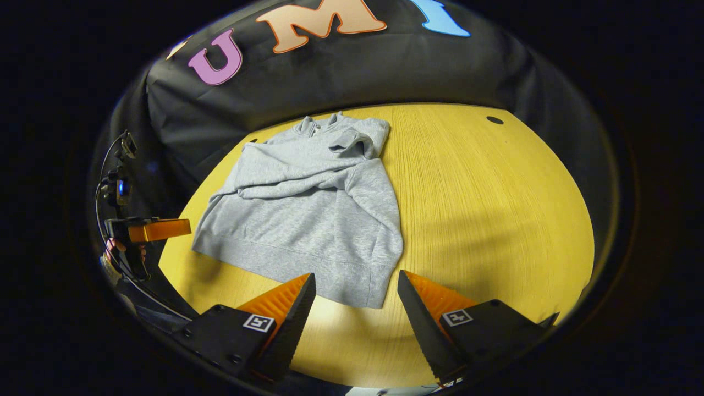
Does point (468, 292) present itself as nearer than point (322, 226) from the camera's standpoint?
Yes

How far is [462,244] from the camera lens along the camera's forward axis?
0.548ft

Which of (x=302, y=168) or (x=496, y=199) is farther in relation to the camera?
(x=302, y=168)

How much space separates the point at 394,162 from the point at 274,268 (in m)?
0.260

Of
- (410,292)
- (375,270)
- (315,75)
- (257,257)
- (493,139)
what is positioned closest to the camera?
(410,292)

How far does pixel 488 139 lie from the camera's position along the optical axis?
0.906 ft

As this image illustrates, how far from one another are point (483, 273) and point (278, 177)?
0.334 metres

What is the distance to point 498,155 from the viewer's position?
0.238m

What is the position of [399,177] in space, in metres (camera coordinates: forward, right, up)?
(0.261, 0.071, 0.043)

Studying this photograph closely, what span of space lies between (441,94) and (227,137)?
835 millimetres

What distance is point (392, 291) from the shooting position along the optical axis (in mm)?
155

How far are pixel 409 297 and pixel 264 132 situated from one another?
2.373 ft

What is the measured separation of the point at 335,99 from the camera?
508mm

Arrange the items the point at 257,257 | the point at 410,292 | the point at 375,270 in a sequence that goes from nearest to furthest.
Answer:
the point at 410,292
the point at 375,270
the point at 257,257

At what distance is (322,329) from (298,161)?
31.3 centimetres

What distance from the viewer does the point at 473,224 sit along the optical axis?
0.178 metres

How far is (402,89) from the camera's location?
1.461 ft

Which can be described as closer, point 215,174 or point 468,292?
point 468,292

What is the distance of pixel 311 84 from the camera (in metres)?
0.461

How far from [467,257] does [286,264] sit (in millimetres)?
216

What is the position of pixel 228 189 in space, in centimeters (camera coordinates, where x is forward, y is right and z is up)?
(32.6, -27.9, 3.3)

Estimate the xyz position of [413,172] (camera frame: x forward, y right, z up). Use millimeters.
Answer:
(261, 95, 52)

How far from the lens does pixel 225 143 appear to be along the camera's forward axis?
1.855 feet
